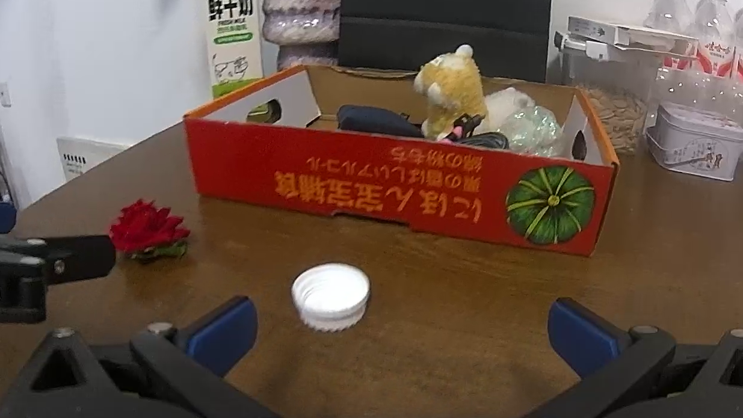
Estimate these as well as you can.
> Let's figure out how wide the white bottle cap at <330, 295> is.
4.0cm
